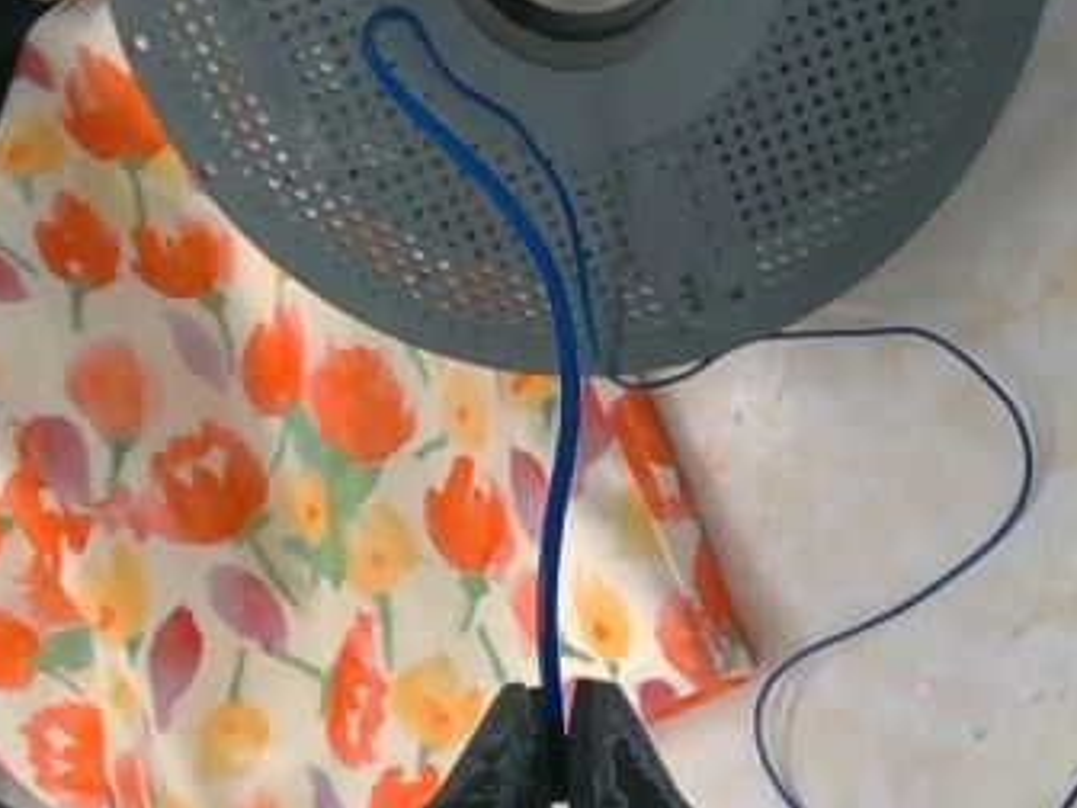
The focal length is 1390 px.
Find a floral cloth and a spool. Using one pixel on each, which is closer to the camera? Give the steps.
Floral cloth: pixel (219, 488), depth ≈ 45.9 cm
Spool: pixel (758, 104), depth ≈ 29.9 cm
Comparison: 29.9 < 45.9
Closer to the camera: spool
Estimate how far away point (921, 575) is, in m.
0.366
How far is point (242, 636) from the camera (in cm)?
45.7
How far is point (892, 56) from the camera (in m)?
0.292
